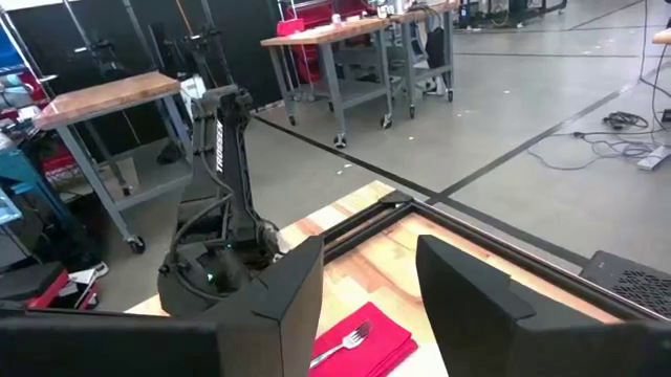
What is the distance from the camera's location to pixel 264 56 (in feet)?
14.961

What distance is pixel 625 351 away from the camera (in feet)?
0.126

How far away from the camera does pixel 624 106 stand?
9.402 ft

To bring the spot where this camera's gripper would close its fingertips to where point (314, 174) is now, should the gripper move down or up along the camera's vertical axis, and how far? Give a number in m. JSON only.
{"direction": "up", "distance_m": 0.160}

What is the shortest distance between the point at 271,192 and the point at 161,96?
1.048 m

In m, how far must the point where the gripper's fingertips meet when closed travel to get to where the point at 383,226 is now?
0.655

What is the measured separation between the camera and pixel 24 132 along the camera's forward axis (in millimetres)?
2038

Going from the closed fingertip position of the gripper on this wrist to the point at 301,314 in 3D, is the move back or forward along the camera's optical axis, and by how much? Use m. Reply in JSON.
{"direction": "back", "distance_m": 0.038}

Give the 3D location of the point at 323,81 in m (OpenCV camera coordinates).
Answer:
(-0.173, -1.379, 4.250)

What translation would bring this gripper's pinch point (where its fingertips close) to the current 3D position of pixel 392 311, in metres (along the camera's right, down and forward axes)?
(0.081, 0.182, 0.455)

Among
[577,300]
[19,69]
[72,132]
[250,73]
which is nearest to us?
[577,300]

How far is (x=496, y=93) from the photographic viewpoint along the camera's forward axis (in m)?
3.684

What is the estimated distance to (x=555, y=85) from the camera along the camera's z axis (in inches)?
139.61

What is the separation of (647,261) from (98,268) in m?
3.027

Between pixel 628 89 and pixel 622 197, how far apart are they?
6.312 feet

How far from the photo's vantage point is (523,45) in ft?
16.234

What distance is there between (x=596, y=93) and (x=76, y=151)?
4.212 metres

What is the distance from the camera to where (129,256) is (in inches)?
91.51

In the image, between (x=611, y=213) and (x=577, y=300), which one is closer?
(x=577, y=300)

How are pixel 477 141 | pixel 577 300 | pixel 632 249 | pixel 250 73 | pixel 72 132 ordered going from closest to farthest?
1. pixel 577 300
2. pixel 632 249
3. pixel 72 132
4. pixel 477 141
5. pixel 250 73

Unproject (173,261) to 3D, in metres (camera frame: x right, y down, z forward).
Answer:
(-0.193, 0.083, 0.399)

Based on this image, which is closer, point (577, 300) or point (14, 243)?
point (577, 300)

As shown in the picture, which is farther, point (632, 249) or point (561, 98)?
point (561, 98)

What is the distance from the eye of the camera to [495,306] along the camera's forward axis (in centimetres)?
6.3

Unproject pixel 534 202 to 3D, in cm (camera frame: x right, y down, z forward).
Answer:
(118.2, 6.9, 202.8)

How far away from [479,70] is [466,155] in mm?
2406

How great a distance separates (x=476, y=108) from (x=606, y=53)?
2.075 meters
